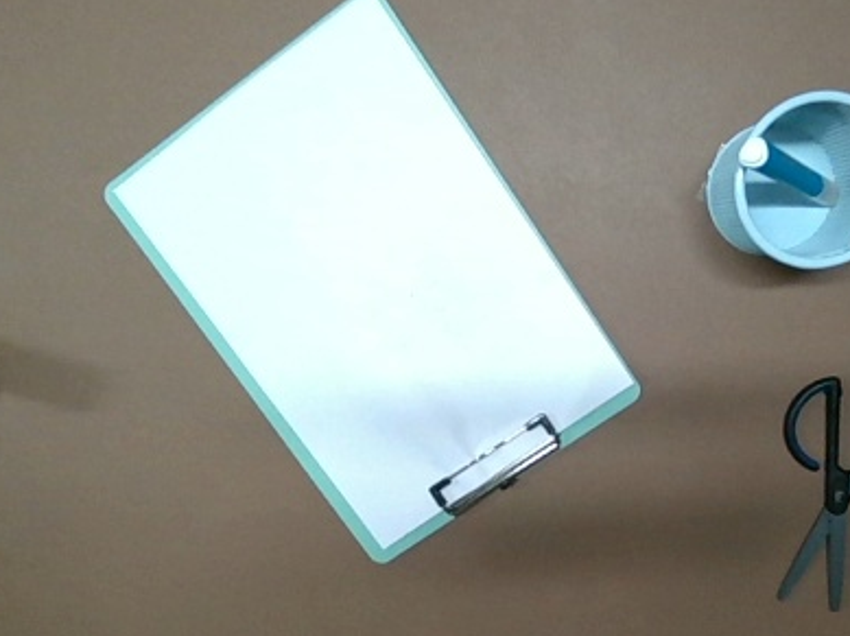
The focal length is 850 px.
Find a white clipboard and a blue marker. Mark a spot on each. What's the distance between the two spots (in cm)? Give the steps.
White clipboard: at (326, 217), depth: about 54.7 cm
Blue marker: at (759, 154), depth: about 42.6 cm
Offset in the image plane: about 24.8 cm
Depth offset = 54.7 - 42.6 = 12.1 cm
Total distance = sqrt(offset in the image plane^2 + depth offset^2) = sqrt(24.8^2 + 12.1^2) = 27.6 cm
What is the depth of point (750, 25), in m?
0.518
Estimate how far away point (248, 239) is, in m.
0.551
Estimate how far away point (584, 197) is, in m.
0.542
